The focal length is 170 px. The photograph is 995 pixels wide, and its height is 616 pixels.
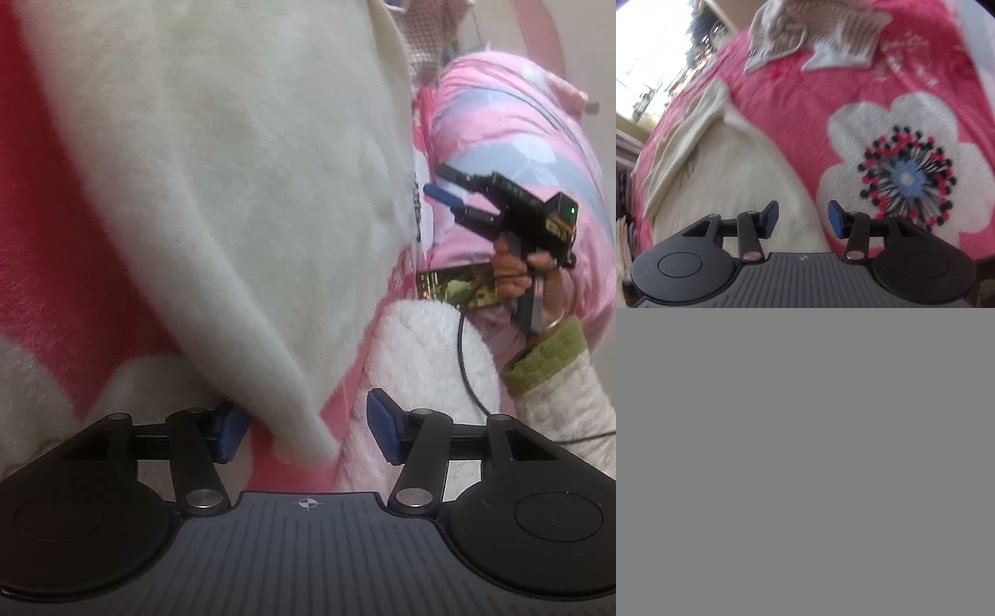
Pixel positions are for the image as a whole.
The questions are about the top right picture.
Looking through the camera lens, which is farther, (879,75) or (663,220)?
(663,220)

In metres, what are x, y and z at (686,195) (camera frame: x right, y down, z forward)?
(-0.253, 0.069, 0.314)

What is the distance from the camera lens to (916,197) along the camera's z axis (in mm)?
169

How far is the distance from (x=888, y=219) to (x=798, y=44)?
410mm

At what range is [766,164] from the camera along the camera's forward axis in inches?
9.91

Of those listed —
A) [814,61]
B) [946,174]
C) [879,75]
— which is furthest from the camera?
[814,61]

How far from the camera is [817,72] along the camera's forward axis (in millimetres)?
301

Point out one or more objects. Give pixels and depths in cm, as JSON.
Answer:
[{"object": "pink flowered blanket", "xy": [796, 99], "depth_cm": 29.2}, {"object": "cream garment", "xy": [730, 180], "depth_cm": 27.2}]

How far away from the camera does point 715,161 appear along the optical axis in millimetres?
304

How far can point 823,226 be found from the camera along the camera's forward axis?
0.200 meters

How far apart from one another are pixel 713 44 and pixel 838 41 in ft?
6.279

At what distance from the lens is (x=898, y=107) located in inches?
8.46

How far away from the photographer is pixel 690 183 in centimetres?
31.8

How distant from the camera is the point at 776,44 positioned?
37.2 cm

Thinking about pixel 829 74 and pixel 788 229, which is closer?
pixel 788 229

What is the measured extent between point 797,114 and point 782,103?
0.149ft

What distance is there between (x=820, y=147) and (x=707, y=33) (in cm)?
211.1

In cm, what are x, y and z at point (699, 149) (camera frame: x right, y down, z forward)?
(-22.9, -3.1, 34.0)
